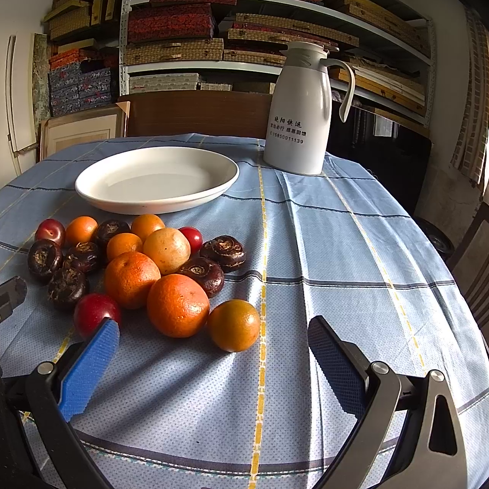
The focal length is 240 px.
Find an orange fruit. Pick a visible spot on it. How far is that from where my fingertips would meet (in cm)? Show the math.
Where the fingertips would meet: pixel (216, 317), depth: about 12.9 cm
Orange fruit: pixel (177, 303), depth: about 15.0 cm
Ahead = object depth - fingertip depth = 15.0 - 12.9 = 2.1 cm
Right of the fingertips: about -2.5 cm
Down from the fingertips: about -0.3 cm
Distance = sqrt(ahead^2 + right^2 + down^2) = sqrt(2.1^2 + (-2.5)^2 + (-0.3)^2) = 3.3 cm
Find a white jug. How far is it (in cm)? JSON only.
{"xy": [300, 111], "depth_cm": 38.0}
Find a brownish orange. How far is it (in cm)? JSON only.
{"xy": [130, 275], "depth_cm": 16.5}
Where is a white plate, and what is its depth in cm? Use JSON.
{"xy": [154, 181], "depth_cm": 37.5}
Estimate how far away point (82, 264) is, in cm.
19.9
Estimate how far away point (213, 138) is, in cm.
64.0
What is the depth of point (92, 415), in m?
0.111
